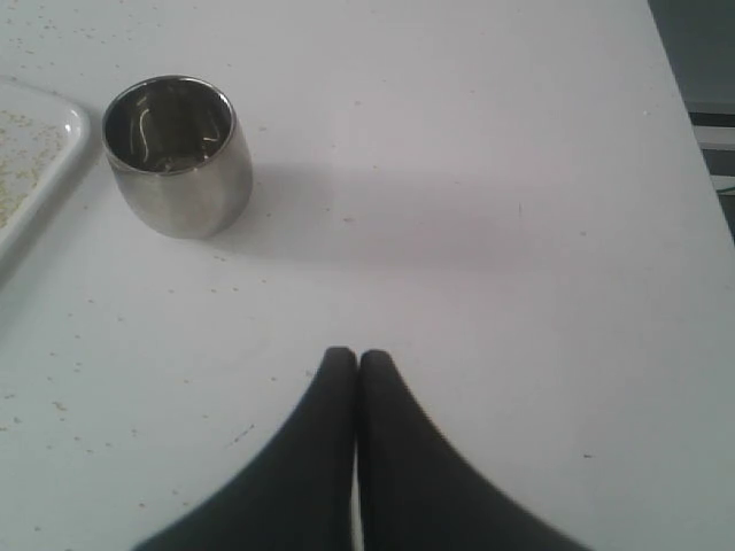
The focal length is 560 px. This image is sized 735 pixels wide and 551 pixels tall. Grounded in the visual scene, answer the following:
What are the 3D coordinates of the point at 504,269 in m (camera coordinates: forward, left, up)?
(0.382, -0.093, -0.009)

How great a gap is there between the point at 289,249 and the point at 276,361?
0.080m

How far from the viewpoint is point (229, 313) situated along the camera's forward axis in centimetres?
35.9

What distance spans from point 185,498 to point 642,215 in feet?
1.149

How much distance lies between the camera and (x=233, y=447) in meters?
0.316

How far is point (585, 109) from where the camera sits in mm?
464

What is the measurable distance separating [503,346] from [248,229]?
0.187m

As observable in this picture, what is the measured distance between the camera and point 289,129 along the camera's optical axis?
0.442 metres

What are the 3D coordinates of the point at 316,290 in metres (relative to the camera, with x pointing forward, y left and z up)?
(0.369, 0.033, -0.023)

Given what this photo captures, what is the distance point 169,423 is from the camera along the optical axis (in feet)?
1.057

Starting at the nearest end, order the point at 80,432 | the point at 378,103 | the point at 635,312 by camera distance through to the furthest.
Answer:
the point at 80,432
the point at 635,312
the point at 378,103

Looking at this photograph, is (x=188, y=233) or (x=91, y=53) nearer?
(x=188, y=233)

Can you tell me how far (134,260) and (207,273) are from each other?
0.049m

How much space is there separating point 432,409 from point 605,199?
0.680 feet

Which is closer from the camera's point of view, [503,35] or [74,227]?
[74,227]

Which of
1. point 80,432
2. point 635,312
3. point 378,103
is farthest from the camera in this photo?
point 378,103

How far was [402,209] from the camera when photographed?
15.96 inches

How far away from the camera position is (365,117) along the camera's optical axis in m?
0.451

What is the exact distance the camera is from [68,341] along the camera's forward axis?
0.345m

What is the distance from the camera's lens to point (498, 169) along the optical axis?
1.404 ft

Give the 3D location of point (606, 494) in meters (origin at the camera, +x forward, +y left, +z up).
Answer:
(0.310, -0.130, -0.130)

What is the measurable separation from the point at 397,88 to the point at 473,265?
6.88 inches
